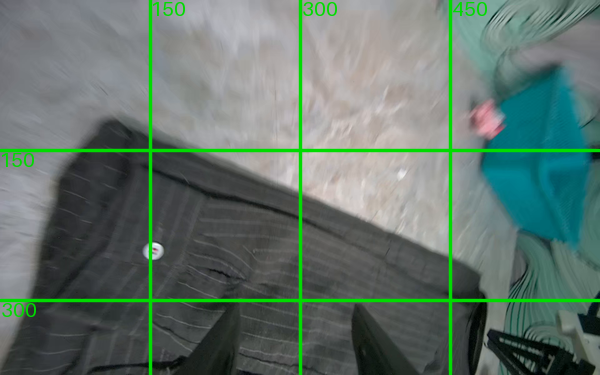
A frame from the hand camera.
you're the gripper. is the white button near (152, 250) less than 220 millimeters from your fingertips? yes
